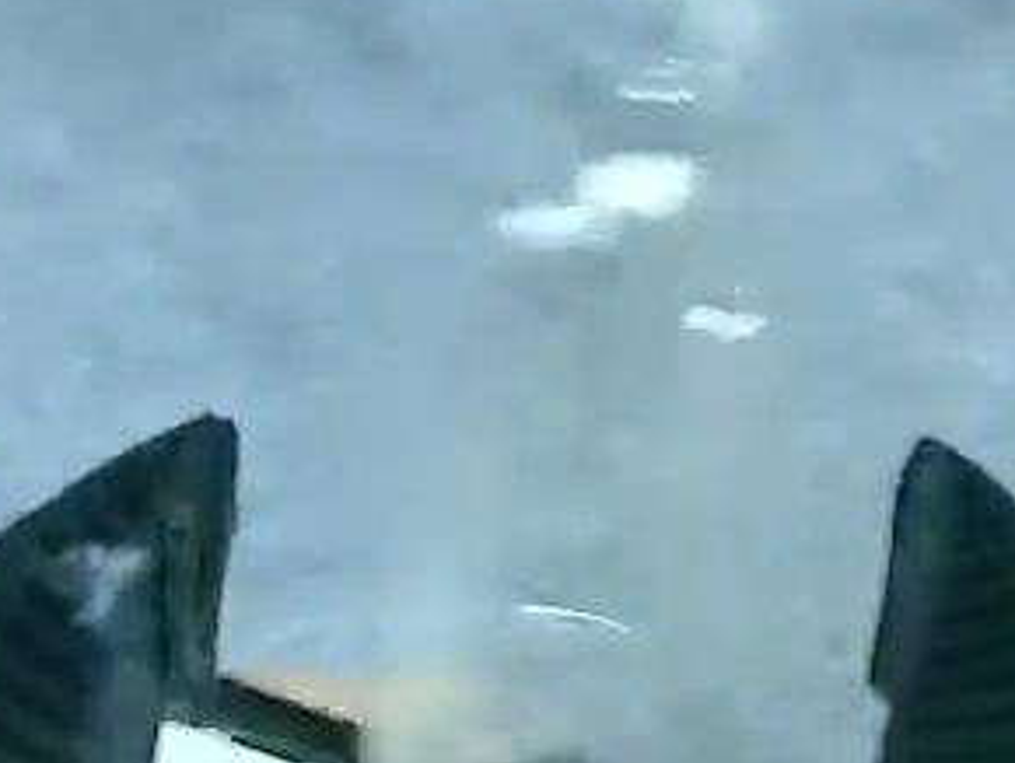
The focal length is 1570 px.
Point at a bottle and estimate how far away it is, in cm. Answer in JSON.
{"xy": [533, 754], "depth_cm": 22.7}
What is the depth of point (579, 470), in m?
0.200
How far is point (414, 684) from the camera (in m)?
0.222
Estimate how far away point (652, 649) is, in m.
0.215
